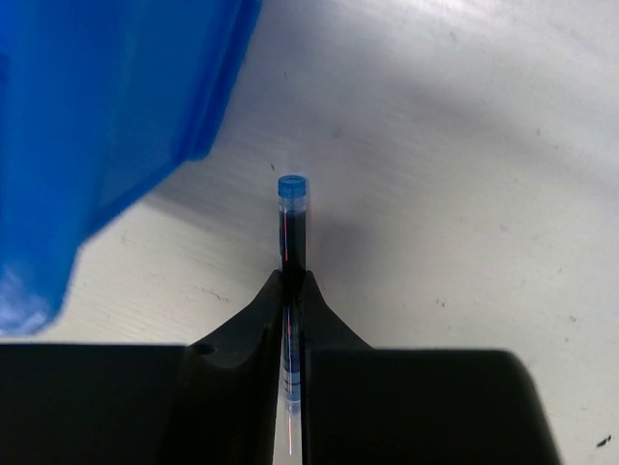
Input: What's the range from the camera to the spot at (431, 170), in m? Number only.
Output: 0.125
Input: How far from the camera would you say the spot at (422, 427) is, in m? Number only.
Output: 0.030
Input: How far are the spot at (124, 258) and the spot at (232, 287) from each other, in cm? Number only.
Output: 4.6
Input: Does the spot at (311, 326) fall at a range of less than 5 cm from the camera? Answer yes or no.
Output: No.
